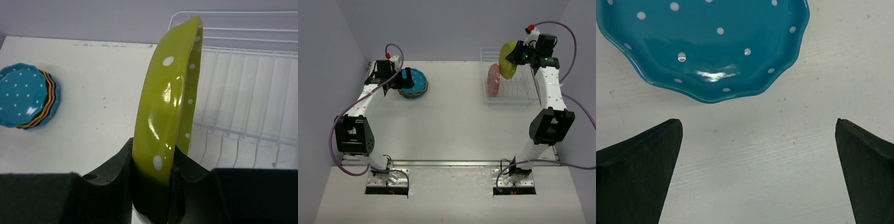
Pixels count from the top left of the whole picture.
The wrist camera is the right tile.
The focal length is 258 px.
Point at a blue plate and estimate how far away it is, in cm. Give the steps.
Pixel: (697, 11)
Endpoints: (596, 19), (808, 19)
Apparent size = 808 − 596 = 212 px
Actual size ≈ 18.9 cm
Depth = focal length × actual size / apparent size = 258 × 18.9 / 212 = 23.0 cm
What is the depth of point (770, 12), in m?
0.26
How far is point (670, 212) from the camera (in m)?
0.30
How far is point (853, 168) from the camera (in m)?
0.12
